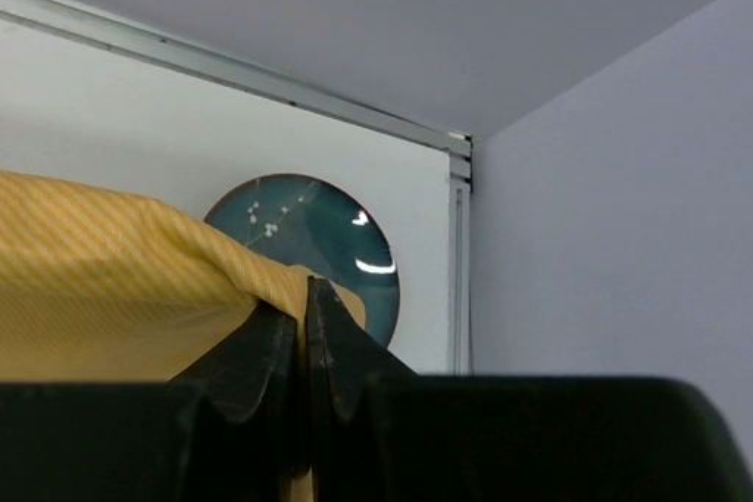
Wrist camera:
Query: Moving the cloth at <27, 262> away from the photo's centre by pulling: which side is the puller on, right or left?
Result: left
Query: Sorting the image centre and the cloth at <27, 262> by x ascending, which comes first, the centre or the object?
Result: the object
